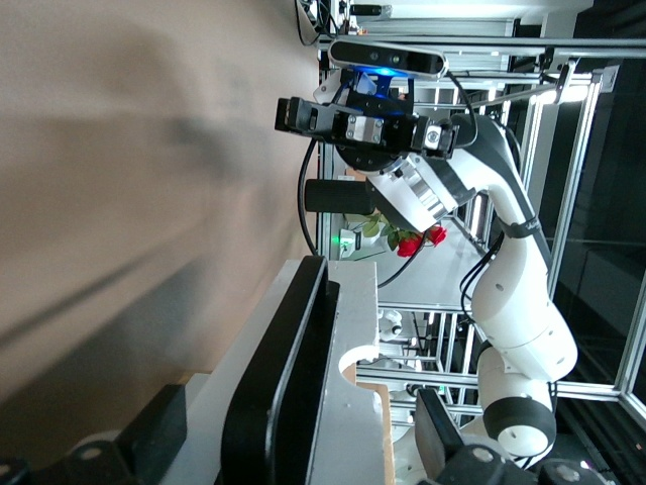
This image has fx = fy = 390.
Operator: What depth would a depth sensor at the camera report for the spot at pixel (28,37)?
Robot: About 8.0 inches
Operator: What depth would a depth sensor at the camera report for the handle located at (288,374)?
Robot: About 5.9 inches
Operator: What depth would a depth sensor at the camera report for the spot at pixel (282,220)?
Robot: About 33.7 inches
